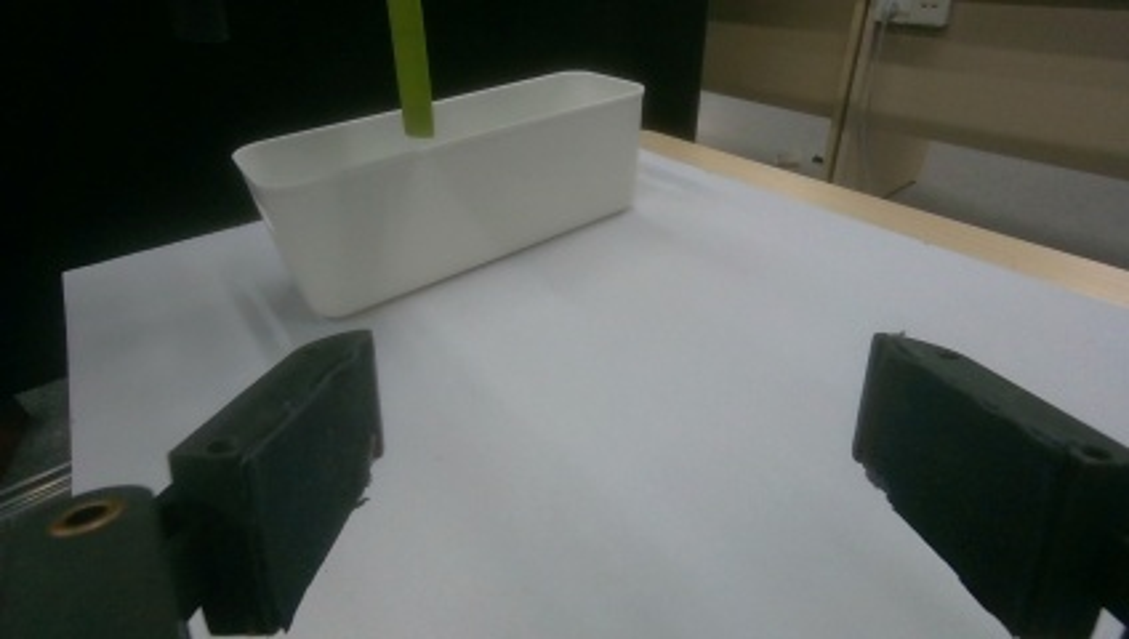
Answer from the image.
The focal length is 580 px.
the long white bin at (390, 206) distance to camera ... 34.4 centimeters.
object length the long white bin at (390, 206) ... 25.7 centimeters.
